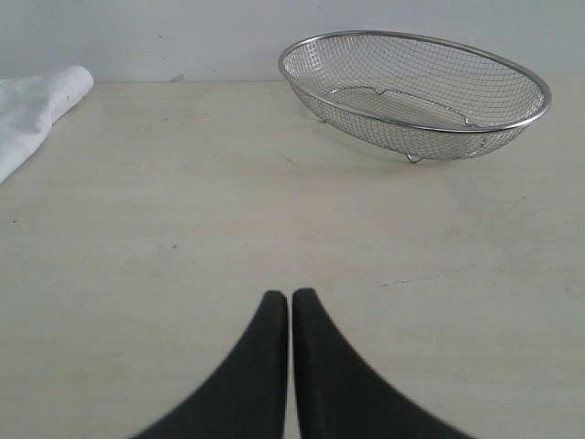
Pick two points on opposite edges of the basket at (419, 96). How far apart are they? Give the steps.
Actual span ≈ 28.2 cm
Edge pixels: (279, 69), (532, 122)
Span in the image = √((532 − 279)² + (122 − 69)²) = 258 px
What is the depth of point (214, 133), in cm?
55.4
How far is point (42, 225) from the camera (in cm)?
41.8
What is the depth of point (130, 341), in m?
0.31
